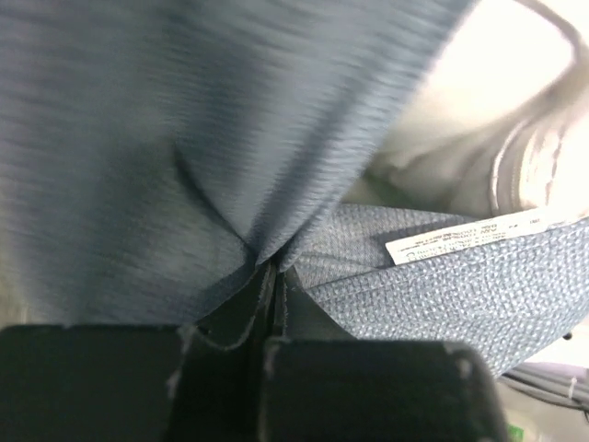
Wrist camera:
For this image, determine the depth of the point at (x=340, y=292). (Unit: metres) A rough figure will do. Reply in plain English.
I'd estimate 0.15 metres.

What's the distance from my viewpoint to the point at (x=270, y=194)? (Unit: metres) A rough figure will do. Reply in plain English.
The point at (x=270, y=194) sits about 0.13 metres away.

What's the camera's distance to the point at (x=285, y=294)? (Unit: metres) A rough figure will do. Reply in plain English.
Maybe 0.10 metres.

